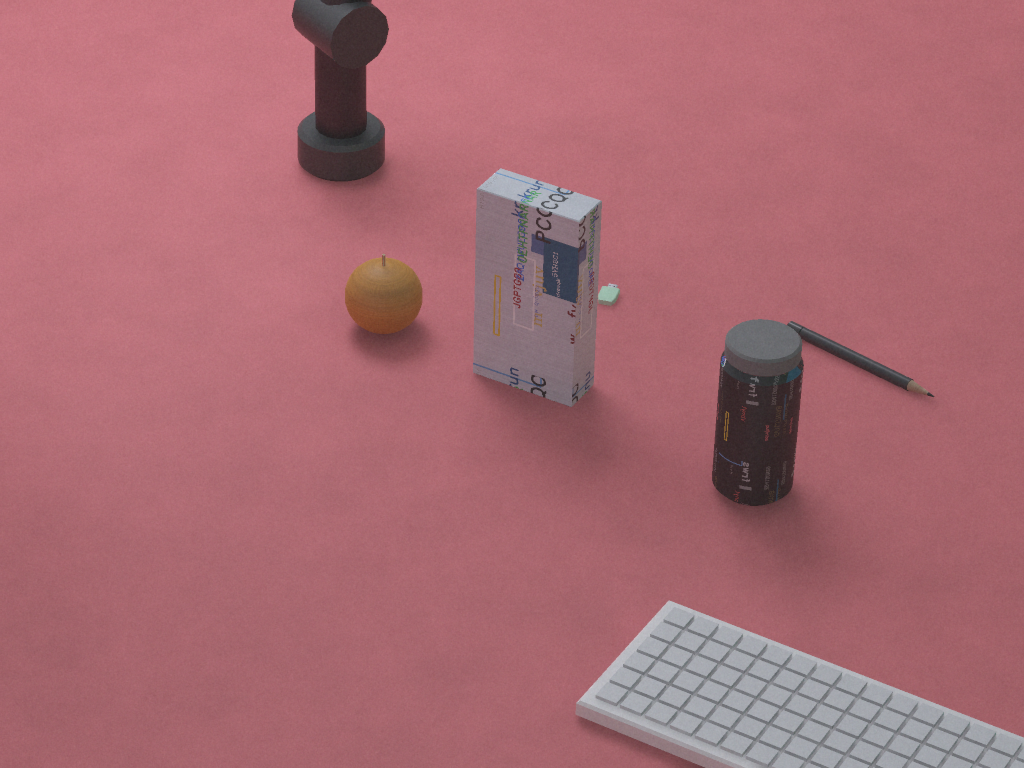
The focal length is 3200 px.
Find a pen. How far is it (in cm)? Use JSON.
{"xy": [858, 359], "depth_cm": 249.8}
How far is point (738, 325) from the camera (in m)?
2.311
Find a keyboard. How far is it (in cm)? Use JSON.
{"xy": [775, 706], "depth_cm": 214.8}
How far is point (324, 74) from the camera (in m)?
2.671
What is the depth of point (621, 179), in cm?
272.6
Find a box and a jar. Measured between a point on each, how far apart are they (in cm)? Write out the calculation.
Box: at (536, 286), depth ≈ 240.6 cm
Jar: at (758, 412), depth ≈ 229.8 cm
Gap across the image ≈ 18.4 cm
Depth gap = 240.6 − 229.8 = 10.8 cm
Straight-line distance = √(gap across the image² + depth gap²) = √(18.4² + 10.8²) = 21.3 cm
